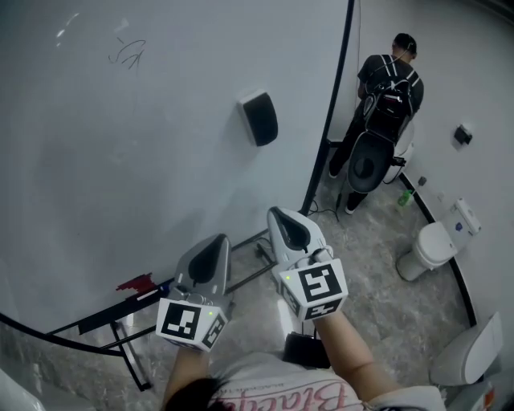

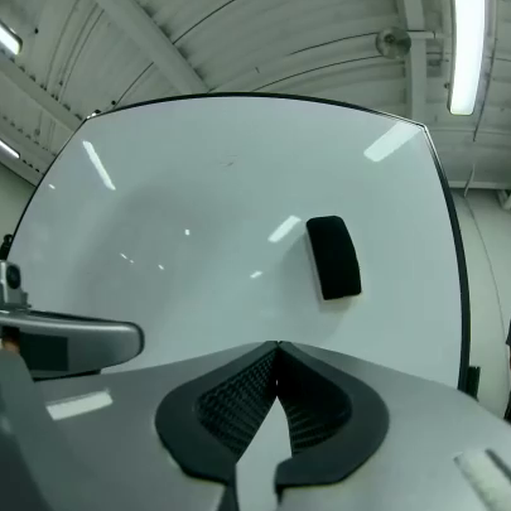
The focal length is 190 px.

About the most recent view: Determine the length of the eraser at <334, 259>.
about 11.2cm
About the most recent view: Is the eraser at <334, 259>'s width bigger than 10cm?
no
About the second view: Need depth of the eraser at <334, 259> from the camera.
about 24.4cm
